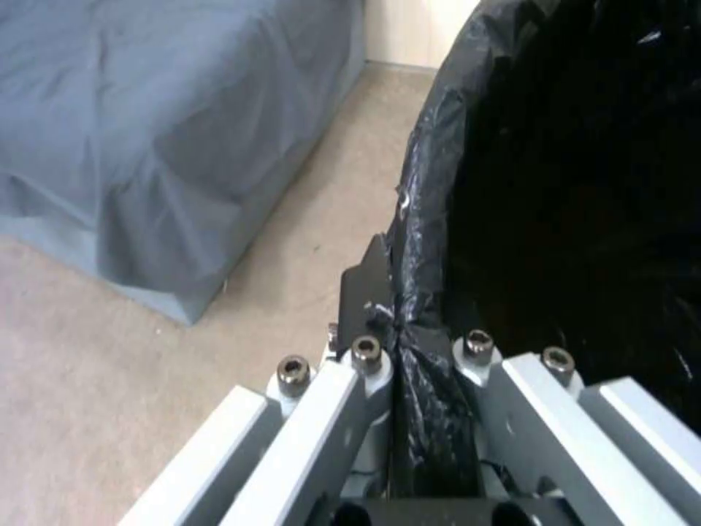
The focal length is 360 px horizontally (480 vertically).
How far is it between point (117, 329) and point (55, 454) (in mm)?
168

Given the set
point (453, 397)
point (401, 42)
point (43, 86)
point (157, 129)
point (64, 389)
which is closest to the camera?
point (453, 397)

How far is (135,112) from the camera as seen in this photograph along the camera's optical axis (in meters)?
0.428

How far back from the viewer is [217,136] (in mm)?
497

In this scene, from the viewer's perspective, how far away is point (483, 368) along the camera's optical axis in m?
0.098

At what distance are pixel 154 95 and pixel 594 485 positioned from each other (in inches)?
20.33

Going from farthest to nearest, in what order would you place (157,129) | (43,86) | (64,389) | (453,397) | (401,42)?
1. (401,42)
2. (64,389)
3. (43,86)
4. (157,129)
5. (453,397)

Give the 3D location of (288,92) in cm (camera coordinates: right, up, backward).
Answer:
(-10.9, 23.1, -63.1)

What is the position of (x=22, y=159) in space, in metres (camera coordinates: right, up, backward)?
(-0.432, 0.106, -0.467)

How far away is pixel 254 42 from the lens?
550 millimetres

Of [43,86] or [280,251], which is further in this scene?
[280,251]

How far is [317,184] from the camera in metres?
0.786

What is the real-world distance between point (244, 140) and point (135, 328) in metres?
0.327

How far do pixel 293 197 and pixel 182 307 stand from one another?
0.959ft

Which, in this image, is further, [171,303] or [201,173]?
[171,303]

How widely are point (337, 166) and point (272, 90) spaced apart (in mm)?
247

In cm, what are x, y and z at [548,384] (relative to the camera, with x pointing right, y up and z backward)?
(4.6, -2.0, -8.2)

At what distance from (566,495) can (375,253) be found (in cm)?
8.3

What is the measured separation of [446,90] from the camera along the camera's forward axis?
12.9cm

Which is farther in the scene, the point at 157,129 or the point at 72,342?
the point at 72,342

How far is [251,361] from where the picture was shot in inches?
22.37

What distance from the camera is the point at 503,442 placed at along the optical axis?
89 mm

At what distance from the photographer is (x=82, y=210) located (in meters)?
0.462
